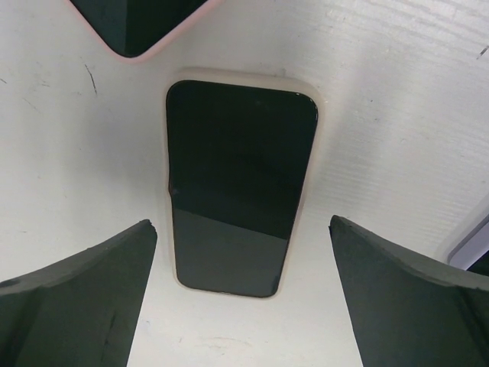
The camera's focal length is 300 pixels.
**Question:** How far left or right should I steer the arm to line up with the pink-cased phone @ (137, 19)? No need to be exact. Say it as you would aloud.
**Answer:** Left four centimetres

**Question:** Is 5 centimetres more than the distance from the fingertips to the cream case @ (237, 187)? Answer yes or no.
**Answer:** Yes

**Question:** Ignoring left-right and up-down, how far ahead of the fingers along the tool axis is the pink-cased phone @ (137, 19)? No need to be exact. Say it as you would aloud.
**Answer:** Five centimetres

